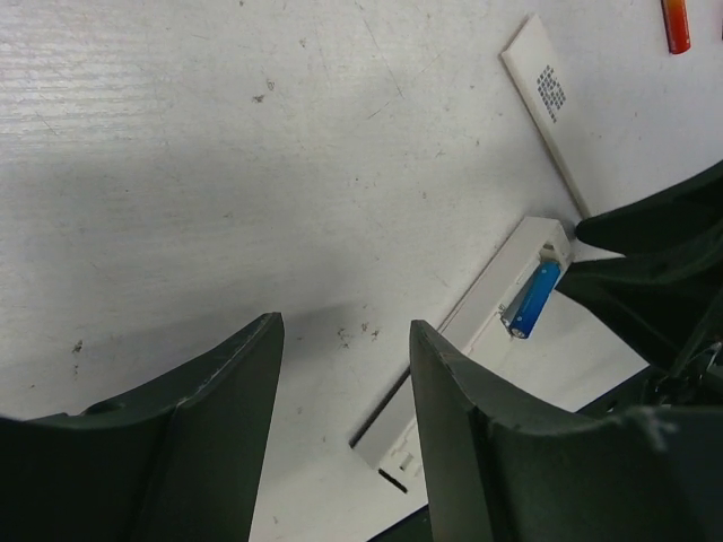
### Which way, and how far, should the hand shift sideways to be centered on the blue battery in inches? A rough figure will do. Answer in JSON. Count left as positive.
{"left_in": -4}

### Give me the range from the camera to the blue battery. Answer in inches. A rough figure will do. Answer in JSON.
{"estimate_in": 9}

